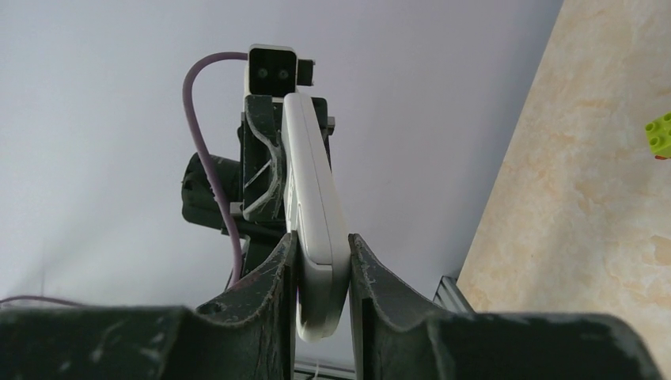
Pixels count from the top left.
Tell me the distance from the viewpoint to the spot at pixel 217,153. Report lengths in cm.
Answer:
65.8 centimetres.
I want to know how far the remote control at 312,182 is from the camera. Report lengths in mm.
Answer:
139 millimetres.
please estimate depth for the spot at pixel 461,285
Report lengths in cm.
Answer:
67.4 centimetres.
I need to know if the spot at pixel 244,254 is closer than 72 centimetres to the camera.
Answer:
Yep.
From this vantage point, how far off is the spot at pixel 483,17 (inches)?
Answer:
23.8 inches.
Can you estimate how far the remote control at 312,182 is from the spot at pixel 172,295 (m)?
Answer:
0.736 metres.
